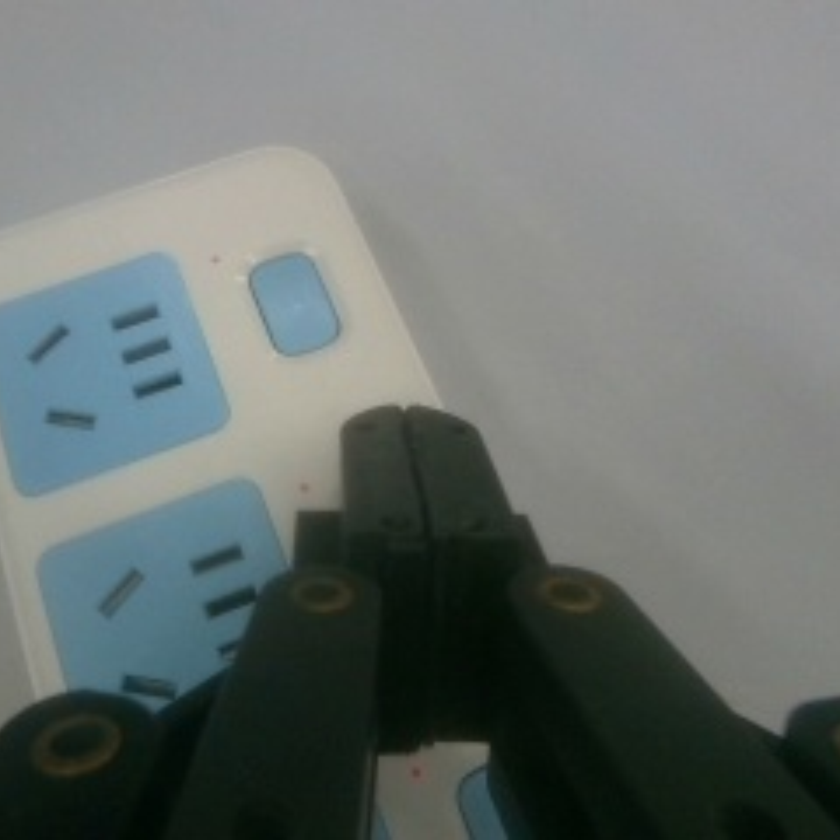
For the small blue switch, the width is 11 mm.
